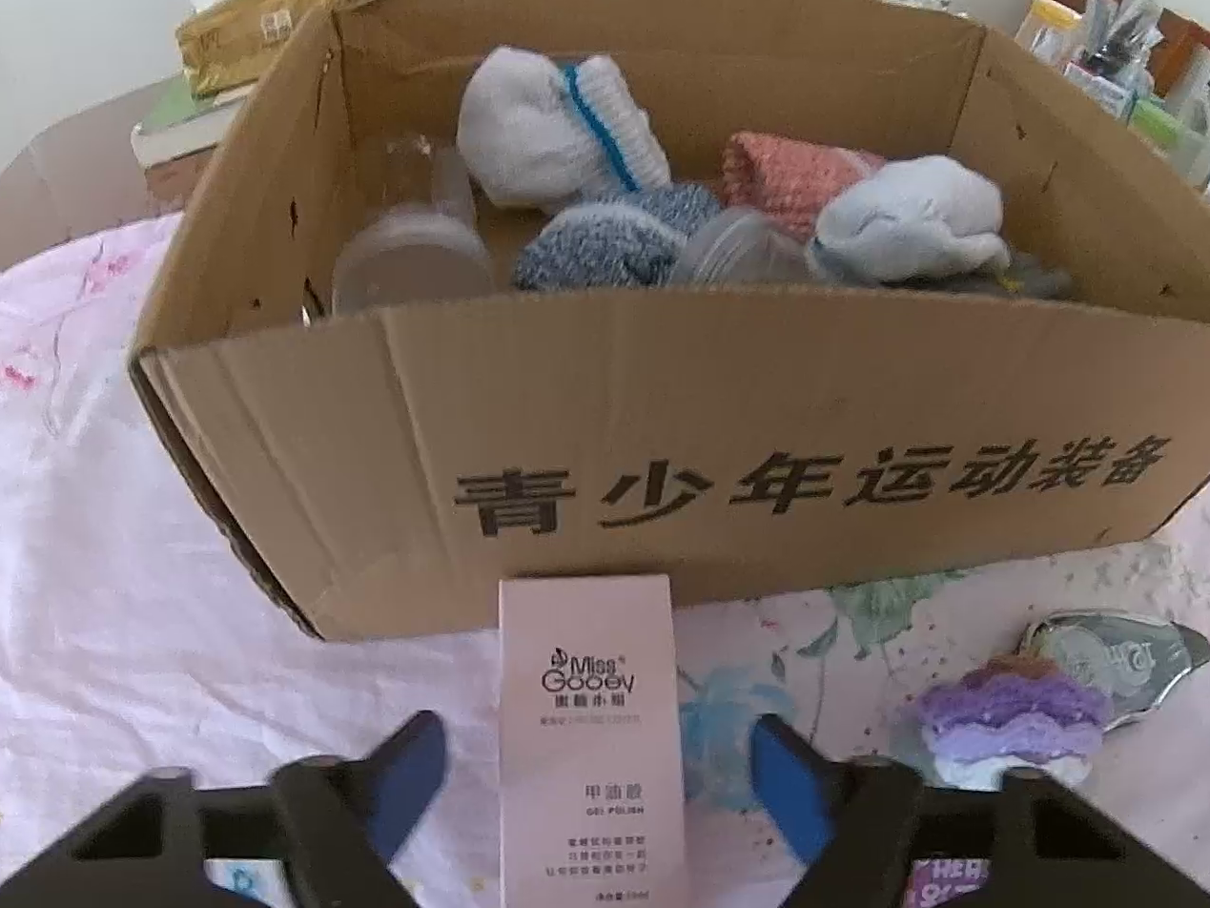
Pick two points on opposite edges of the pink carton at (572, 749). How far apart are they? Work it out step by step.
Actual size ≈ 3.7 cm
Edge pixels: (499, 752), (682, 747)
Size in pixels = √((682 - 499)² + (752 - 747)²) = 183 px
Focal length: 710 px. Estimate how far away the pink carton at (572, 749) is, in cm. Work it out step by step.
Distance from the camera = focal length × actual size / size in pixels = 710 × 3.7 / 183 = 14.4 cm
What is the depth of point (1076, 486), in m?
0.162
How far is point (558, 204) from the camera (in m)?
0.255
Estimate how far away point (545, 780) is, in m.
0.137
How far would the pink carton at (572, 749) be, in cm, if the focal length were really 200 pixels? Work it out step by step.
Distance from the camera = focal length × actual size / size in pixels = 200 × 3.7 / 183 = 4.0 cm
